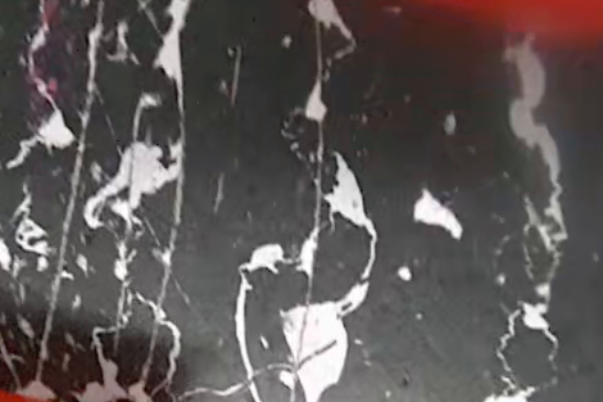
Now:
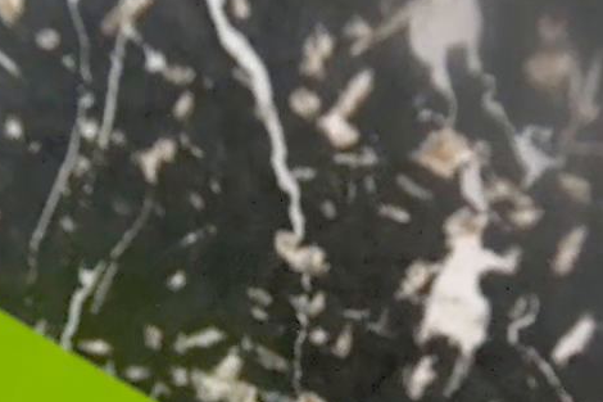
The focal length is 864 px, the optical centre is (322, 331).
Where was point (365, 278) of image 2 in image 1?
out of view
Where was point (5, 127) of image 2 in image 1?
out of view
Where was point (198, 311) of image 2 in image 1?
out of view
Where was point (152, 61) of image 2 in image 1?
out of view
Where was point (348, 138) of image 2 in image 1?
out of view
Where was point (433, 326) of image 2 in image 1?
out of view
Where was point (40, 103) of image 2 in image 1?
out of view
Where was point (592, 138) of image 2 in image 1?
out of view
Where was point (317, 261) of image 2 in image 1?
out of view
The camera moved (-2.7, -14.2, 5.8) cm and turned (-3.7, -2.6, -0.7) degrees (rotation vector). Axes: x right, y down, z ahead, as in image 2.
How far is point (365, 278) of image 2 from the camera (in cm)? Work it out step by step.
Same point in image 1: out of view, so can't triangulate
Depth ~ 7.9 cm
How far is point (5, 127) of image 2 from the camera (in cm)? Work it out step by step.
Same point in image 1: out of view, so can't triangulate
Depth ~ 7.8 cm
